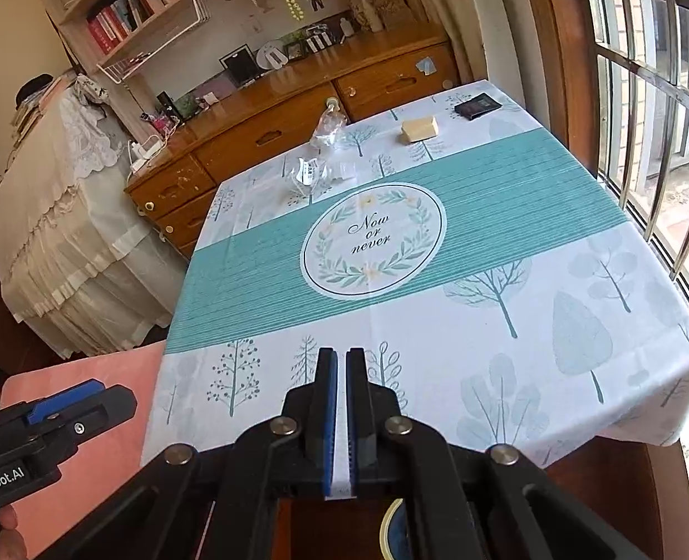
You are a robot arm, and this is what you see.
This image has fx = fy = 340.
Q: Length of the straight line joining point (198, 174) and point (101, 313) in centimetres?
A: 96.2
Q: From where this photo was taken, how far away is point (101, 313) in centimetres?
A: 139.7
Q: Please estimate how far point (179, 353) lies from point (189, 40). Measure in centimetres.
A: 134.1
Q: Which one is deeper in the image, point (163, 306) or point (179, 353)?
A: point (163, 306)
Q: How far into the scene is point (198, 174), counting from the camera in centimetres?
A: 103.8
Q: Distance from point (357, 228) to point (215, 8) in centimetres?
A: 126.5
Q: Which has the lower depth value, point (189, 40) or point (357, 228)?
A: point (357, 228)
